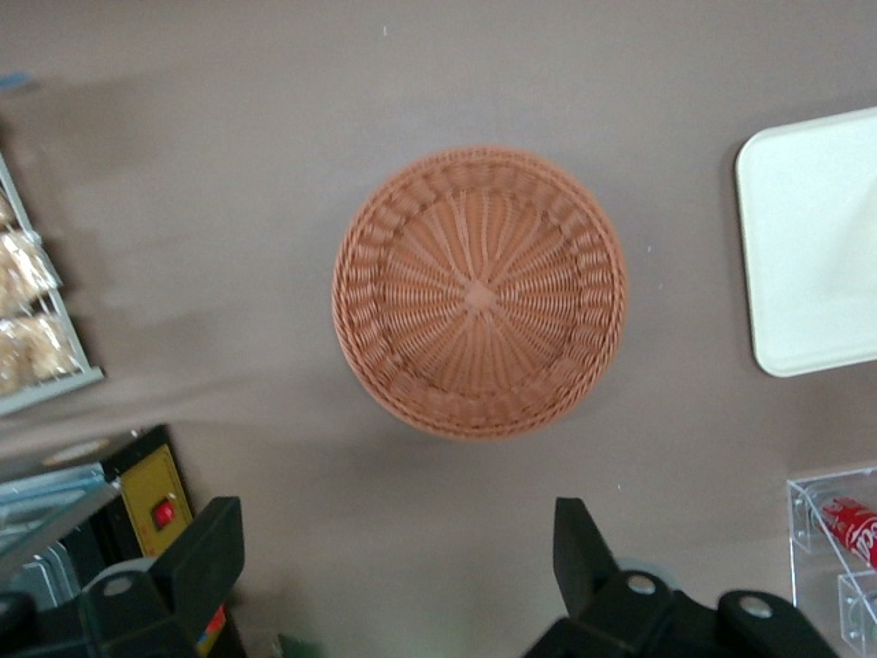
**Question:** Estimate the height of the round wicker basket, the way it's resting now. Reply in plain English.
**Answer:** I'd say 57 millimetres.

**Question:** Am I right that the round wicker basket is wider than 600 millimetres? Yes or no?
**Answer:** No

